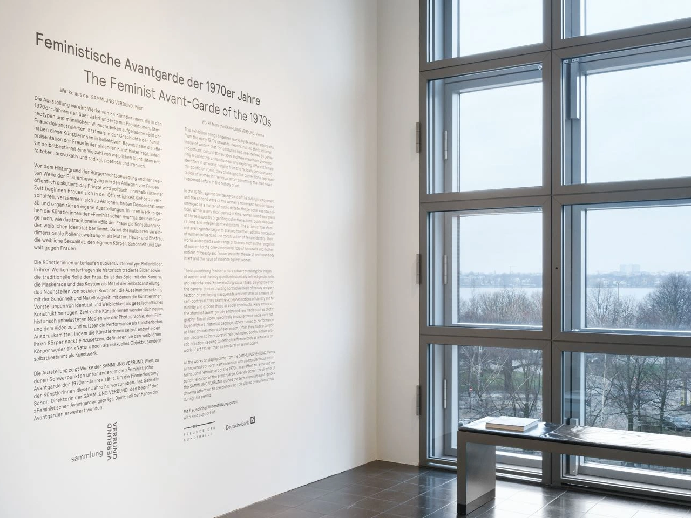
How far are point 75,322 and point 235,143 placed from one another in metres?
1.52

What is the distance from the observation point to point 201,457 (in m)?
3.92

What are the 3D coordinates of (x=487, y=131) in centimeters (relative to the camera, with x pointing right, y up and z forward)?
(104, 94, 522)

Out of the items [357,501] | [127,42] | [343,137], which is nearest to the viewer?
[127,42]

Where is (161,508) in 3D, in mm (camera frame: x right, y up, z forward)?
(-964, -1302, 3669)

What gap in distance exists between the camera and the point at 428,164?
535cm

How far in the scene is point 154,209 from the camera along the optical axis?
367cm

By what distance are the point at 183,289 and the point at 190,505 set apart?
1181mm

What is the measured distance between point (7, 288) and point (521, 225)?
11.2 feet

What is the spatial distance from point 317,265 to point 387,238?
831mm

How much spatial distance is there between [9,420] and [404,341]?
3.10 m

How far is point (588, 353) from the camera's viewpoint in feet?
15.7

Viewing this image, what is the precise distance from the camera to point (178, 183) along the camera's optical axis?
12.5 ft

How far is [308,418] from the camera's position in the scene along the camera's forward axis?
4.80 meters

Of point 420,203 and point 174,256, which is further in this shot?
point 420,203

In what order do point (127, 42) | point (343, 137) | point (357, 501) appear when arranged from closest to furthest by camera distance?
point (127, 42) < point (357, 501) < point (343, 137)

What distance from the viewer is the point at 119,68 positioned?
350cm

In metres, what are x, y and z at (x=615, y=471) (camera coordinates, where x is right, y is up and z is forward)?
(1.76, -1.39, 4.65)

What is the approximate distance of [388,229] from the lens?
5.52 m

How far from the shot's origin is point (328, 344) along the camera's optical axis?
197 inches

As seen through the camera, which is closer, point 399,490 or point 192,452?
point 192,452

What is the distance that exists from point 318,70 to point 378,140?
0.87 metres
